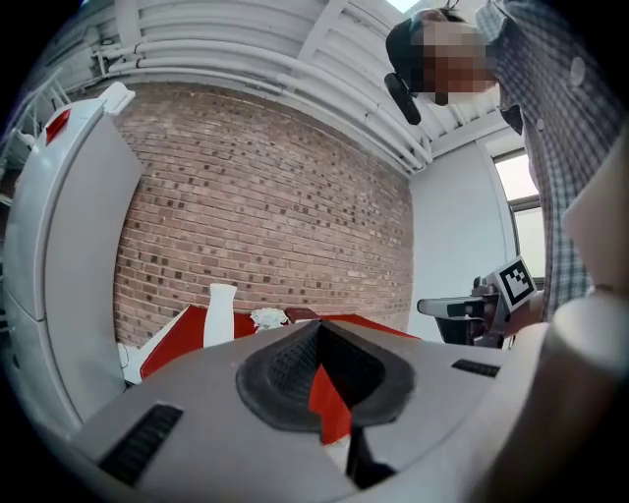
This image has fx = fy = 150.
### How far back from the lens is pixel (413, 327), in cm?
~151.4 centimeters.

### Roughly how far is pixel (317, 265) from pixel (432, 306) in the actual scene, in cm?
~90.5 centimeters.

### Locate the vase with one point.
(219, 315)

